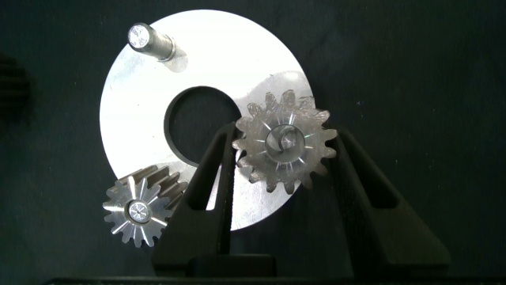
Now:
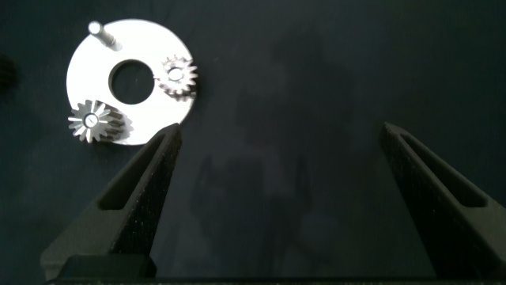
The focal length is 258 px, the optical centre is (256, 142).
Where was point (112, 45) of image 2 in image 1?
[171, 58]
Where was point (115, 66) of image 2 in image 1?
[174, 98]
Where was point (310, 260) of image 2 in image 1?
out of view
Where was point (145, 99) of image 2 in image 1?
hidden
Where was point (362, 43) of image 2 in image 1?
out of view
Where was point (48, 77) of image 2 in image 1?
[75, 103]
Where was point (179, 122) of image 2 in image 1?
[279, 207]
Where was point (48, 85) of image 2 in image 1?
[76, 116]
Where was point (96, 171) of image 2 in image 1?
[147, 253]
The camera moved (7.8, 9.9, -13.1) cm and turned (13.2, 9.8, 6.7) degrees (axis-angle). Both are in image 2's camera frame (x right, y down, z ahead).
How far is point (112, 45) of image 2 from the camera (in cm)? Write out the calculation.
Same point in image 1: (171, 58)
Lens distortion: small
Without the rotation = (171, 58) rotated by (-13.2, -9.8, -6.7) degrees = (117, 130)
Disparity in y = 130 - 45 = 85 px
Pixels from centre = 130 - 142 = -12 px
Depth = (focal length × move down - pixels from centre × move ahead) / disparity = (258 × 9.9 - (-12) × (-13.1)) / 85 = (2554.2 - 157.2) / 85 = 2397 / 85 = 28.2 cm
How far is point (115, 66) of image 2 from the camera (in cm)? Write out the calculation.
Same point in image 1: (174, 98)
Lens distortion: small
Without the rotation = (174, 98) rotated by (-13.2, -9.8, -6.7) degrees = (122, 170)
Disparity in y = 170 - 66 = 104 px
Pixels from centre = 170 - 142 = 28 px
Depth = (focal length × move down - pixels from centre × move ahead) / disparity = (258 × 9.9 - 28 × (-13.1)) / 104 = (2554.2 - (-366.8)) / 104 = 2921 / 104 = 28.1 cm
